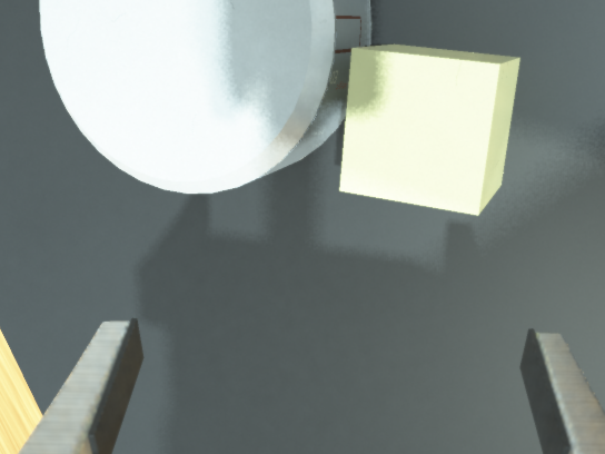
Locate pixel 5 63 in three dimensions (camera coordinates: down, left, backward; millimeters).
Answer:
(-54, 99, -246)

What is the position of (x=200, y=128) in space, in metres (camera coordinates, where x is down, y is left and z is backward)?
(-0.025, 0.025, -0.181)

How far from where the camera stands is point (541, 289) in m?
0.192

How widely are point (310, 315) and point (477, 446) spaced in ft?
0.207

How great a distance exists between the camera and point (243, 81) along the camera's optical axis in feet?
0.569

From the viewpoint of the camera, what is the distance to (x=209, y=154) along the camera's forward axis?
182mm

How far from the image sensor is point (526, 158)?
0.185m

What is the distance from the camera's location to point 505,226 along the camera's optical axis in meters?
0.192

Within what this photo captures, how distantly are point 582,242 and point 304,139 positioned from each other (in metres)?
0.077

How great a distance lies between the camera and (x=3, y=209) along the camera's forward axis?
0.263 m

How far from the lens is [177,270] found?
0.786 ft

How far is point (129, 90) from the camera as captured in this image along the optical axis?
0.187 meters

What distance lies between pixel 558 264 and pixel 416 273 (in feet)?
0.130
